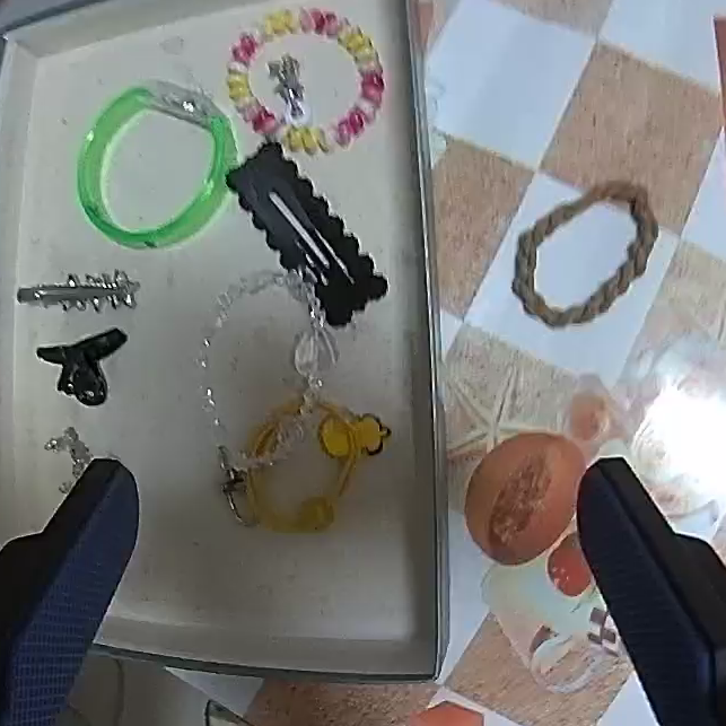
[request] If a flashlight at the black scalloped hair clip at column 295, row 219 were aimed straight at the charm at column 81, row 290, which way across the photo would its beam point, left or right?
[reply] left
[request] Pushing the black scalloped hair clip in a straight line until it touches the charm: which way does the black scalloped hair clip travel in the camera's view, right or left?
[reply] left
